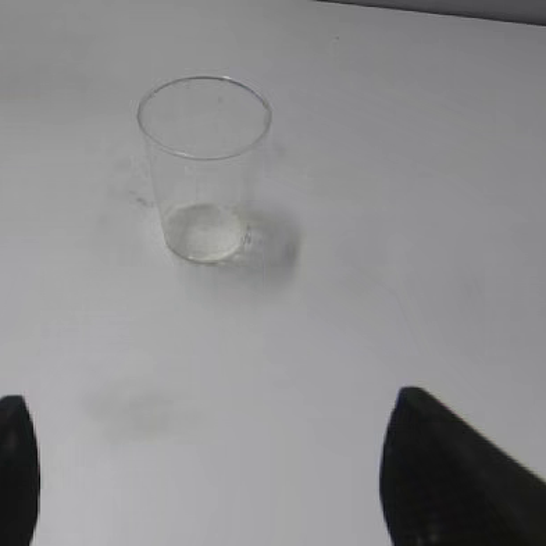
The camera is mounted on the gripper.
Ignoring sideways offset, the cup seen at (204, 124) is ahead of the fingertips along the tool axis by 33 cm.
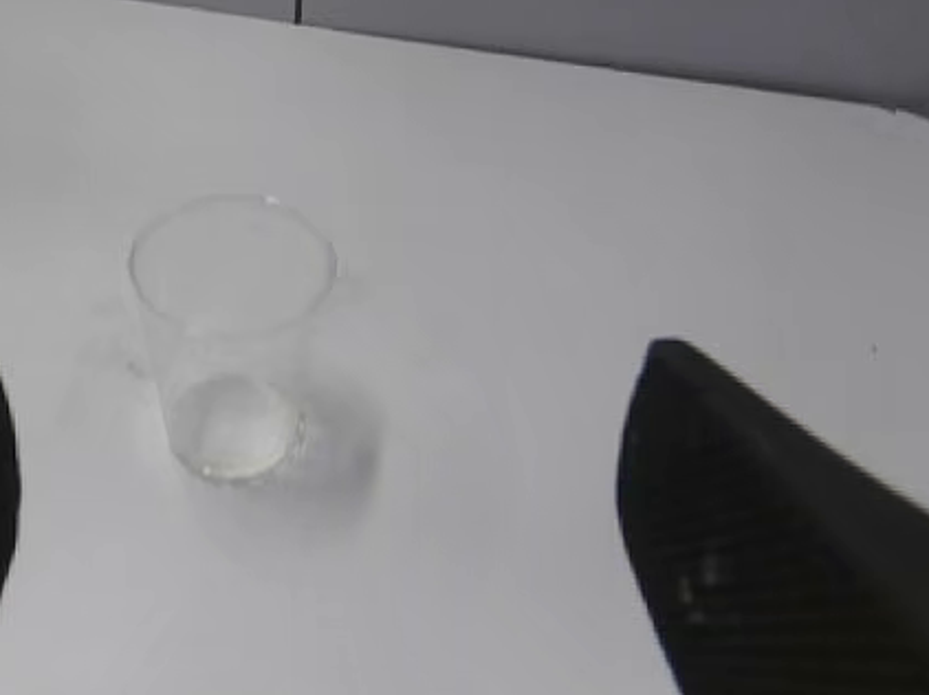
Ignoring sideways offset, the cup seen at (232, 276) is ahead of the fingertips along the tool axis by 30 cm.
